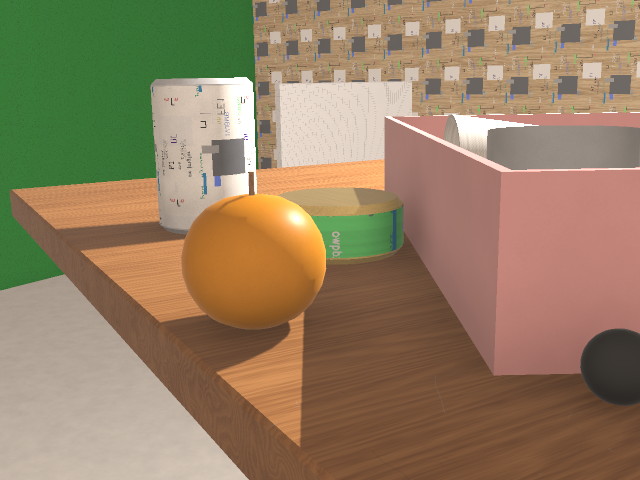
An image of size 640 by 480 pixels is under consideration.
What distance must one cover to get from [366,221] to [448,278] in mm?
85

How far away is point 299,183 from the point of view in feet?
2.528

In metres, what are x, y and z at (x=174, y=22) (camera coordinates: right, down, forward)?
(-0.907, -1.355, 4.479)

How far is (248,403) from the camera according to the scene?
0.245 m

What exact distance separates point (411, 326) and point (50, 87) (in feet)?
12.863

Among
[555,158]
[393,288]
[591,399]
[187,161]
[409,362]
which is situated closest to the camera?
[591,399]

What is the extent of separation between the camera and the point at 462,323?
1.044 ft

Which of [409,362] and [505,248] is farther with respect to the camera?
[409,362]

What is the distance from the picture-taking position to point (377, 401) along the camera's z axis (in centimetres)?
24.4

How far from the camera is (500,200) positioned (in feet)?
0.821

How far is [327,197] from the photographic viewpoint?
45.3 centimetres

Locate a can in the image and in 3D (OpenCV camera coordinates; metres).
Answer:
(354, 222), at (0.020, -0.010, 0.419)

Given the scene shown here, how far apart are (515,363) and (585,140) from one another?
0.617 ft

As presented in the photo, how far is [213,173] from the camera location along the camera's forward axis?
0.505 meters

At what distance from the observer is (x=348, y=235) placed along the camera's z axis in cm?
42.0

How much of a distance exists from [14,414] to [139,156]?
231.7cm

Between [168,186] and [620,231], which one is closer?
[620,231]

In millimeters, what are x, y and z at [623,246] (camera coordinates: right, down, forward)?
(107, 2, 254)
